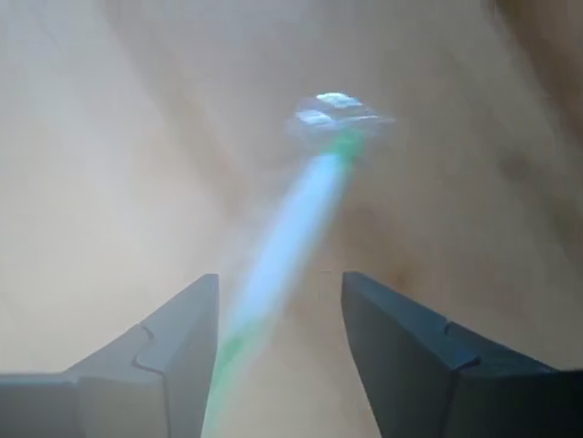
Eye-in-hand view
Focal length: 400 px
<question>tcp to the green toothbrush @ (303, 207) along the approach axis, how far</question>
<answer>0.020 metres forward.</answer>
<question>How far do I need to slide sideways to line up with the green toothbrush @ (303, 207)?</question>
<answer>For the green toothbrush @ (303, 207): 0.006 metres to the right.</answer>
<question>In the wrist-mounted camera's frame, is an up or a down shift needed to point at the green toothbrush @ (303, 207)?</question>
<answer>I'd say up.</answer>
